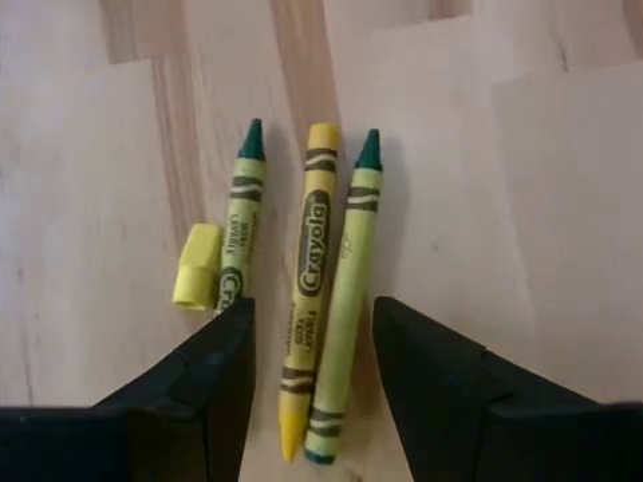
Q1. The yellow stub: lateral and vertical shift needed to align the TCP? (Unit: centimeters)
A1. 3.3 centimeters to the left; 0.9 centimeters up.

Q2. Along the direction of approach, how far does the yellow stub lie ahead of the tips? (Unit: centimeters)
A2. Roughly 1.5 centimeters.

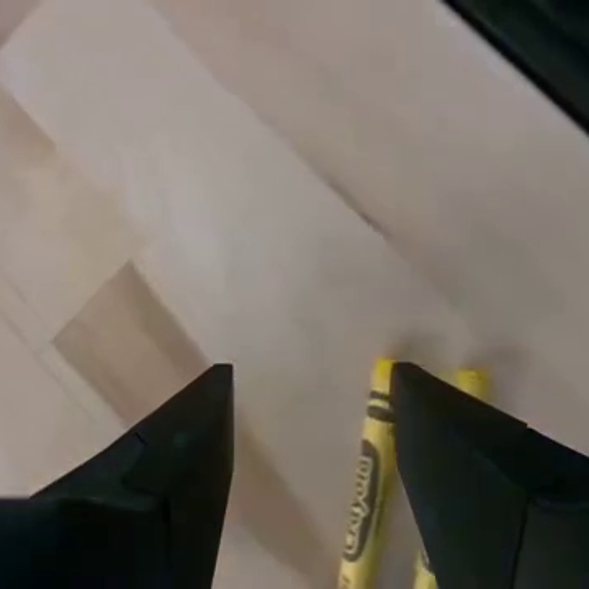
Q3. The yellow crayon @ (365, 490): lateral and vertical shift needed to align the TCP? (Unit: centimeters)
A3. 1.3 centimeters to the right; 3.0 centimeters down.

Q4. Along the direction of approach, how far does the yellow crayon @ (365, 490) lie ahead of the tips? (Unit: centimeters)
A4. Roughly 0.6 centimeters.

